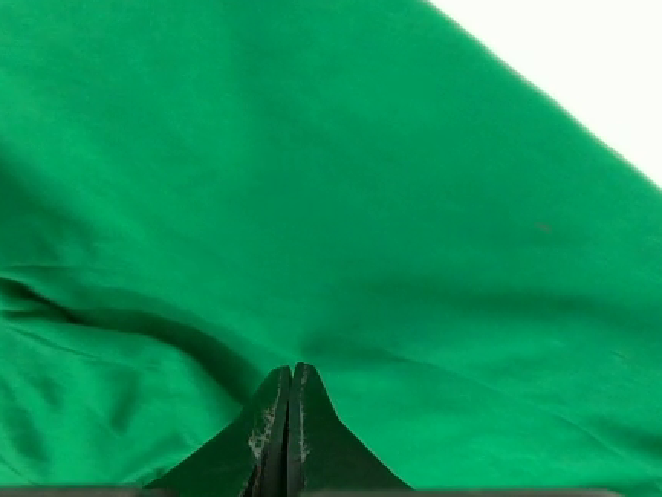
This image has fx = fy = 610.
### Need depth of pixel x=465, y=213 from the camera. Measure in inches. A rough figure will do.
Around 5 in

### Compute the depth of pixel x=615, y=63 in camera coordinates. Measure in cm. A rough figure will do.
Around 12 cm

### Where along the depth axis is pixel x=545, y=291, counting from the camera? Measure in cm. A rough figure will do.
Around 14 cm

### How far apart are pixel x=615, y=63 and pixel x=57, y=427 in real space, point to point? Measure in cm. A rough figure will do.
Around 18 cm

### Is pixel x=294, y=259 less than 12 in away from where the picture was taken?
Yes

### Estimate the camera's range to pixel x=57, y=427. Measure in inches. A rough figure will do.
Around 7 in

